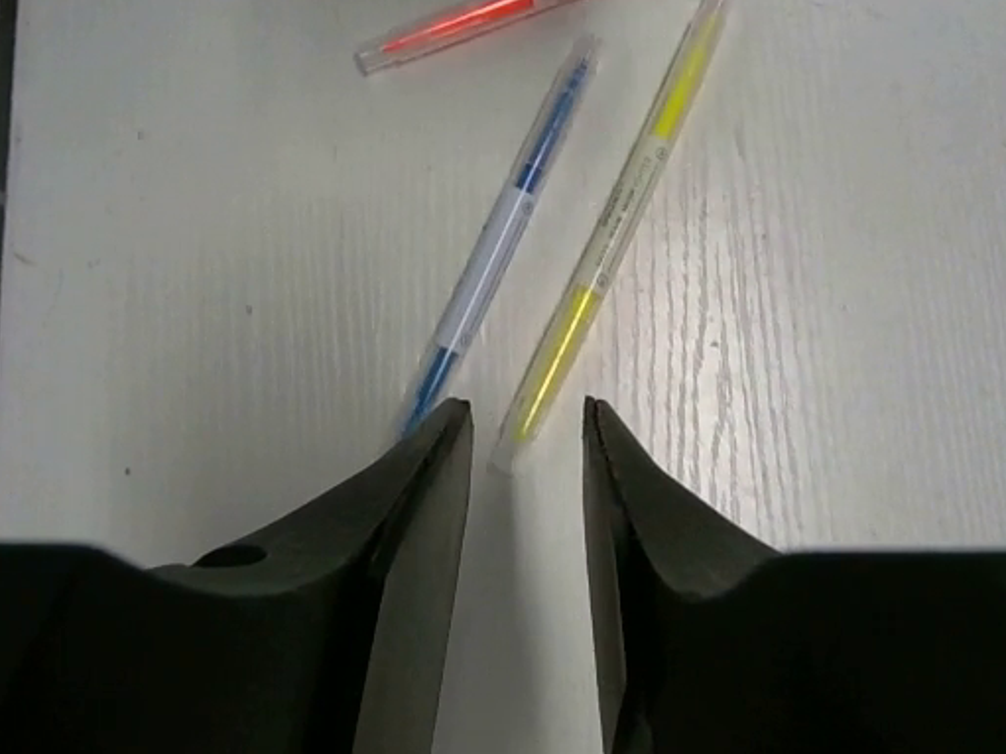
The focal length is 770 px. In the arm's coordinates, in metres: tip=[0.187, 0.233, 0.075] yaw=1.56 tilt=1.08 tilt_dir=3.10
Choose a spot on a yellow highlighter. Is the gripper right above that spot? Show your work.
Yellow highlighter: pixel (554, 355)
Going straight down, the gripper lands at: (519, 435)
Offset right in the image: about 0.009 m
Offset up in the image: about 0.022 m
Image right, in the arm's axes = (cos(yaw), sin(yaw)) = (cos(1.56), sin(1.56)) = (0.011, 1.000)
Image up, in the arm's axes = (-sin(yaw), cos(yaw)) = (-1.000, 0.011)
Move = offset right * image right + offset up * image up = 0.009 * (0.011, 1.000) + 0.022 * (-1.000, 0.011) = (-0.022, 0.009) m
New position = tip + move = (0.187, 0.233) + (-0.022, 0.009) = (0.165, 0.242) m
Distance to move = sqrt((-0.022)^2 + 0.009^2) = 0.024 m
Lined up (within 0.02 m)? 0.024 >= 0.02, so no
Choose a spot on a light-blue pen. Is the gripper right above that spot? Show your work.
Light-blue pen: pixel (514, 203)
Going straight down, the gripper lands at: (519, 435)
Offset right in the image: about -0.003 m
Offset up in the image: about 0.064 m
Image right, in the arm's axes = (cos(yaw), sin(yaw)) = (cos(1.56), sin(1.56)) = (0.011, 1.000)
Image up, in the arm's axes = (-sin(yaw), cos(yaw)) = (-1.000, 0.011)
Move = offset right * image right + offset up * image up = -0.003 * (0.011, 1.000) + 0.064 * (-1.000, 0.011) = (-0.064, -0.002) m
New position = tip + move = (0.187, 0.233) + (-0.064, -0.002) = (0.123, 0.231) m
Distance to move = sqrt((-0.064)^2 + (-0.002)^2) = 0.064 m
Lined up (within 0.02 m)? 0.064 >= 0.02, so no
